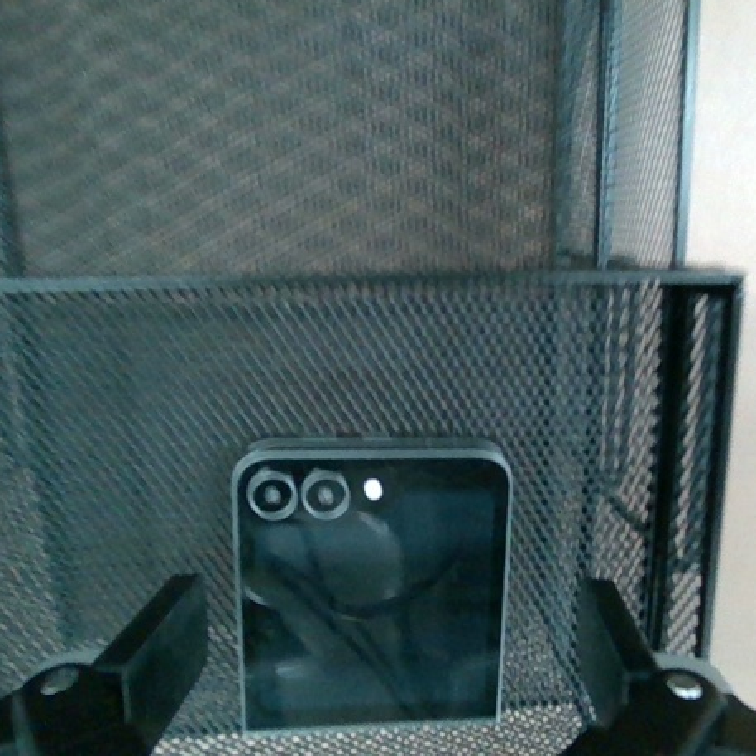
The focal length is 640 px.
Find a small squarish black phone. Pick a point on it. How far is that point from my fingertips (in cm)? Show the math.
Where the fingertips would meet: at (398, 594), depth ~ 16.4 cm
Small squarish black phone: at (371, 599), depth ~ 17.3 cm
Ahead = object depth - fingertip depth = 17.3 - 16.4 = 0.9 cm
Right of the fingertips ~ -0.8 cm
Down from the fingertips ~ 0.5 cm
Total distance = sqrt(ahead**2 + right**2 + down**2) = sqrt(0.9**2 + (-0.8)**2 + 0.5**2) = 1.3 cm
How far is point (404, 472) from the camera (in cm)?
16.7
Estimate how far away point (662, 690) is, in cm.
10.5
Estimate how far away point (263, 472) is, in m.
0.163
